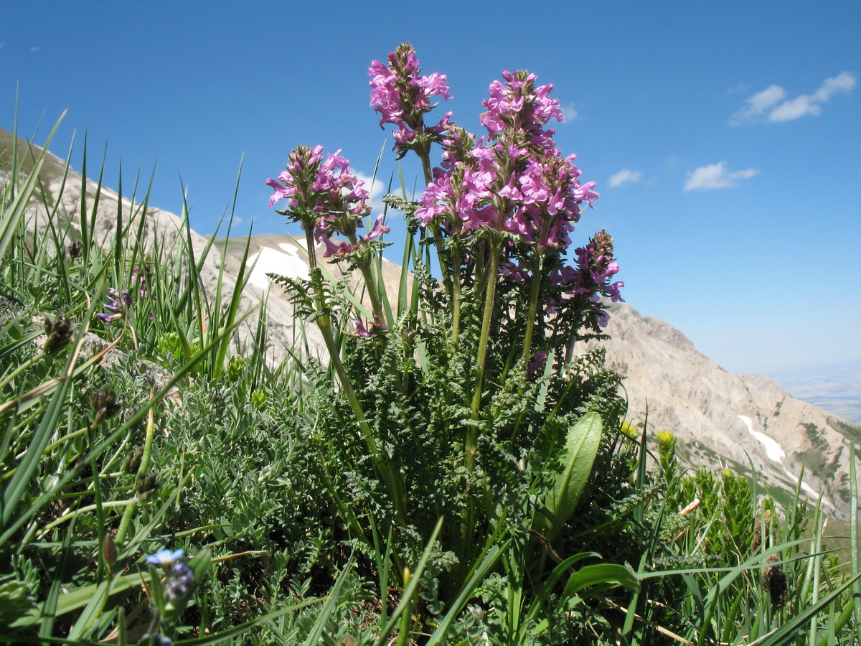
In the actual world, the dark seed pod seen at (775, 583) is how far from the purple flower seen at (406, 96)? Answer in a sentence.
The distance of the dark seed pod seen at (775, 583) from the purple flower seen at (406, 96) is about 25.8 cm.
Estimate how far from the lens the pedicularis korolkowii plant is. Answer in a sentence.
The pedicularis korolkowii plant is at a depth of 28.1 cm.
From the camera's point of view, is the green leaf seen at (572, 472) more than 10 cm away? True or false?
True.
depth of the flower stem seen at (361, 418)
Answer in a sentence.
The distance from the camera to the flower stem seen at (361, 418) comes out to 23.4 cm.
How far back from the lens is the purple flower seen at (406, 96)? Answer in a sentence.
The camera sees the purple flower seen at (406, 96) at a depth of 30.5 cm.
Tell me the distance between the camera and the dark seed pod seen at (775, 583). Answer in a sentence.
From the lens, the dark seed pod seen at (775, 583) is about 23.5 cm away.
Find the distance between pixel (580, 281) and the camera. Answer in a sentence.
The camera is separated from pixel (580, 281) by 31.0 cm.
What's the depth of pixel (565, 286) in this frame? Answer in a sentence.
Measured from the camera, pixel (565, 286) is 30.5 cm away.
